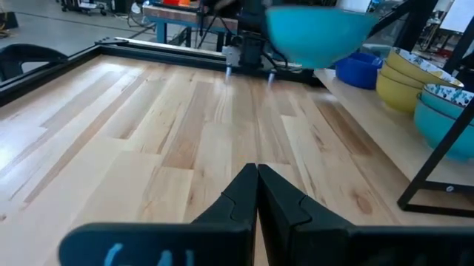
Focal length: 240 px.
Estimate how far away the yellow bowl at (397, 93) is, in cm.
39.1
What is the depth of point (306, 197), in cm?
7.3
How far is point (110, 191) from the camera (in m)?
0.234
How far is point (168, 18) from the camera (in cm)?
149.6
